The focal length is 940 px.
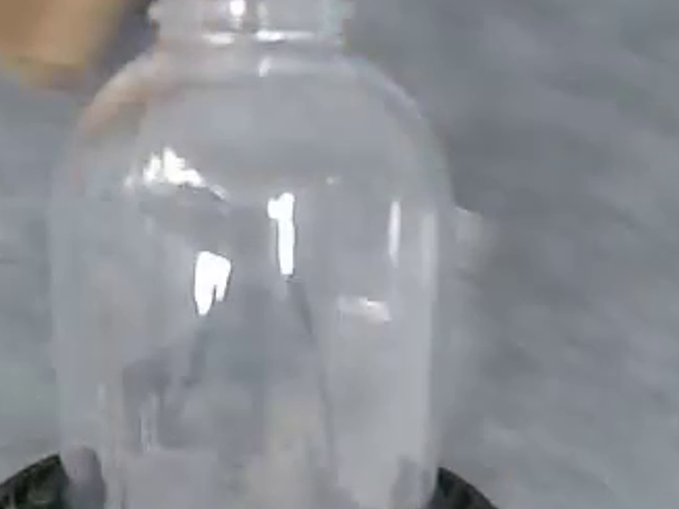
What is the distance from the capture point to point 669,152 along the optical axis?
28.5cm

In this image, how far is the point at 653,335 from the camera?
290 mm

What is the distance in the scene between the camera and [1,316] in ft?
0.76

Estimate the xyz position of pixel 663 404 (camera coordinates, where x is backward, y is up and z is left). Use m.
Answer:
(-0.294, -0.045, -0.095)

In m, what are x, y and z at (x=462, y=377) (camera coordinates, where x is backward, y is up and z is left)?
(-0.272, -0.035, -0.034)

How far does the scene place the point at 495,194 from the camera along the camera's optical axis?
0.27 meters

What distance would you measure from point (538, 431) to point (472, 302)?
0.147 ft

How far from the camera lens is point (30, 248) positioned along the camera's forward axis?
0.758ft

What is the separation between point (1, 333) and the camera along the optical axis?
23.0 centimetres

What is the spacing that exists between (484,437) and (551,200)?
0.07m

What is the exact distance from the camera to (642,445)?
294 mm

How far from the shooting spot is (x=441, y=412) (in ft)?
0.89

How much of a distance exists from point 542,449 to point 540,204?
0.234 feet

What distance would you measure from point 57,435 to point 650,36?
194 mm
